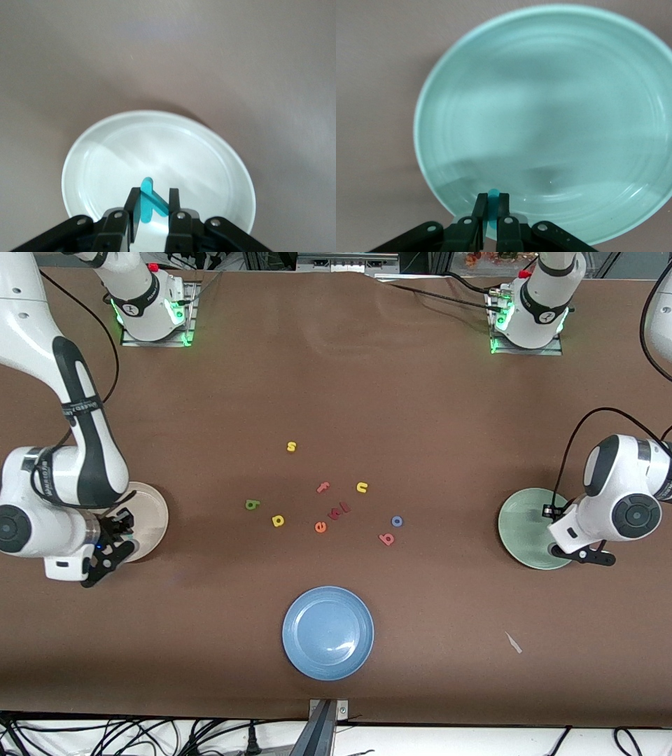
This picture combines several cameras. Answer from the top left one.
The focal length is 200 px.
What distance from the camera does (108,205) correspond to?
9.28 inches

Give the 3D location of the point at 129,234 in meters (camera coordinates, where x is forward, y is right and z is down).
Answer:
(0.122, -0.024, 0.065)

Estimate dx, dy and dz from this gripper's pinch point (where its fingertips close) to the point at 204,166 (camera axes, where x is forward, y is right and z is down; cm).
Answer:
(3.9, 4.6, -2.0)

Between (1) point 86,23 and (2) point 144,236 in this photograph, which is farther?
(2) point 144,236

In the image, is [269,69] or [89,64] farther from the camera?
[89,64]

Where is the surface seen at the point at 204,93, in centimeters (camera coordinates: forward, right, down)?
(18.9, 3.3, -3.1)

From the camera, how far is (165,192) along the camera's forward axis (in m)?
0.221

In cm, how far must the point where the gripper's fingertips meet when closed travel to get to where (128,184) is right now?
6.9

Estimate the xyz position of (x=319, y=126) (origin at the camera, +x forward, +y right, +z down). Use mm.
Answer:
(183, 137, -1)

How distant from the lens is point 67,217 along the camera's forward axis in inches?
10.28

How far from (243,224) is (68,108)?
216mm

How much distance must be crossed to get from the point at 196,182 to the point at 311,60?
0.151 metres

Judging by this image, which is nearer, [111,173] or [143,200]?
[143,200]

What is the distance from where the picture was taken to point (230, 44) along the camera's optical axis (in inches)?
6.83

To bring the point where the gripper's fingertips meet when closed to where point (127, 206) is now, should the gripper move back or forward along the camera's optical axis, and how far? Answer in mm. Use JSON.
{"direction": "back", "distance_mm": 33}

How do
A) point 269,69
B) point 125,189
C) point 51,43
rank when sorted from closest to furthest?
point 269,69 → point 51,43 → point 125,189

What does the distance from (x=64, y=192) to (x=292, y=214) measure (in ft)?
0.803

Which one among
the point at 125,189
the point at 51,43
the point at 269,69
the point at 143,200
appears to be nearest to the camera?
the point at 143,200

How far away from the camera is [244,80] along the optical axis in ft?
0.593

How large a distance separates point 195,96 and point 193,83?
0.040 feet

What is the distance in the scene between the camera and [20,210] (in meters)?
0.270

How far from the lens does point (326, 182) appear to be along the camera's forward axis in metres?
0.198

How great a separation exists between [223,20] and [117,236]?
17.3cm

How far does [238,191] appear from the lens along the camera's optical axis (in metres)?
0.197

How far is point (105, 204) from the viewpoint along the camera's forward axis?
236mm

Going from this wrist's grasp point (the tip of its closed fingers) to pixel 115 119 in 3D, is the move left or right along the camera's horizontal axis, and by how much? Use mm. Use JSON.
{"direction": "left", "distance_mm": 38}

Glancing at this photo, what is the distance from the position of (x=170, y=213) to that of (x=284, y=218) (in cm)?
16.1
